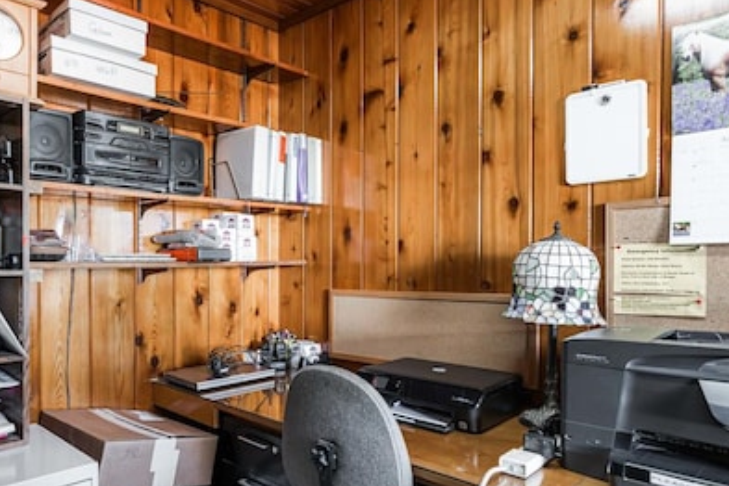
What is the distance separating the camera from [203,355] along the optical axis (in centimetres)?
239

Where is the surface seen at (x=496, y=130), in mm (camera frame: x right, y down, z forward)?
(458, -393, 2101)

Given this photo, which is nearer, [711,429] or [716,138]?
[711,429]

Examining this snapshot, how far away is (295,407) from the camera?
142cm

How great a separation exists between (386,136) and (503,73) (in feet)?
1.71

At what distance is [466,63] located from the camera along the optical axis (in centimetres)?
219

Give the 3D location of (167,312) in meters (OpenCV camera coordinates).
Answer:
(-0.83, 0.29, 2.27)

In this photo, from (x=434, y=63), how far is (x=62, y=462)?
6.18 ft

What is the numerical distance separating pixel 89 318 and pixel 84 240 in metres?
0.30

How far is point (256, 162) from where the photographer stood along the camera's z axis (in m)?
2.28

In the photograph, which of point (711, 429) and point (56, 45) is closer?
point (711, 429)

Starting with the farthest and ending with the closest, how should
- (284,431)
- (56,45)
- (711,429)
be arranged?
(56,45) > (284,431) > (711,429)

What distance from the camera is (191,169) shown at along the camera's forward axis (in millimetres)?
2186

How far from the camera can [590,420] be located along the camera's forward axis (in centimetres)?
130

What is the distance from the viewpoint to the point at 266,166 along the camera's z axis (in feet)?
7.64

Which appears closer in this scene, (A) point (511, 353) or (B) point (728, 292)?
(B) point (728, 292)

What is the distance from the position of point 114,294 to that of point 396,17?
5.23ft

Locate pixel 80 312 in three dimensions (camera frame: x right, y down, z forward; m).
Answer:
(-1.07, 0.26, 1.99)

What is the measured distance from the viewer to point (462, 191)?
85.4 inches

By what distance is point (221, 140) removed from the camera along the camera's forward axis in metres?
2.43

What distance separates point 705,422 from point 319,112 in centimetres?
197

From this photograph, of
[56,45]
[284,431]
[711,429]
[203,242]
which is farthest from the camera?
[203,242]

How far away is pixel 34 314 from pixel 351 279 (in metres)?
1.27
